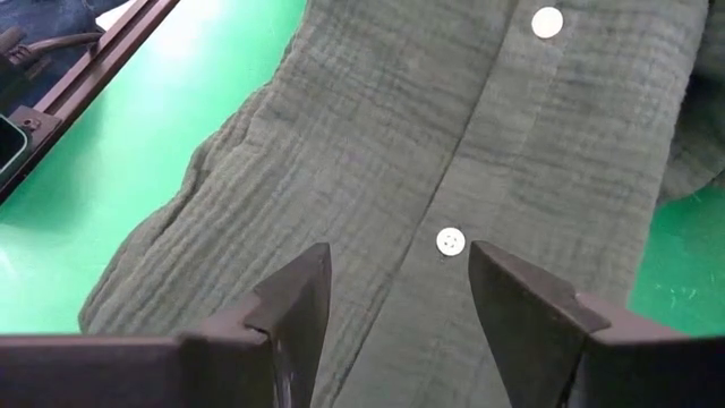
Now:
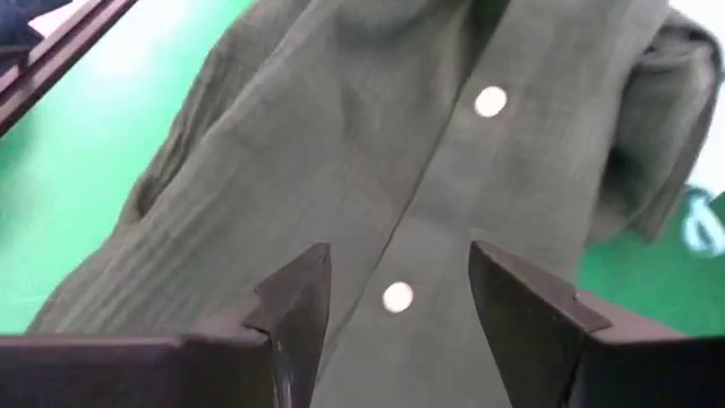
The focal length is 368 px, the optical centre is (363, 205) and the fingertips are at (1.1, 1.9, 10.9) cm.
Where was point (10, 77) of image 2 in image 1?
[83, 63]
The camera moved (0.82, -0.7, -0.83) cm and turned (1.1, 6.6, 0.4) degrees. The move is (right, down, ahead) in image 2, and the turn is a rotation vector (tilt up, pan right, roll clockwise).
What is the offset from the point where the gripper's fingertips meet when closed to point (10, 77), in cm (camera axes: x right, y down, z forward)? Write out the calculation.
In image 1: (83, 63)
Lens distortion: small
Corrected for the turn = (83, 63) rotated by (-1.1, -6.6, -0.4) degrees = (11, 59)
Shift in y = 59 - 77 = -18 px
Pixels from centre = 59 - 205 = -146 px
Depth = (focal length * move down - pixels from centre * move ahead) / shift = (368 * (-0.7) - (-146) * (-0.83)) / (-18) = (-257.6 - 121.18) / (-18) = -378.78 / (-18) = 21.0 cm
Right of the camera ≈ -20.3 cm
Down from the camera ≈ -7.4 cm
Offset = (right, down, depth) - fingertips = (-20.3, -7.4, 21.0) - (1.1, 1.9, 10.9) = (-21.4, -9.3, 10.1) cm
Between the fingers? no
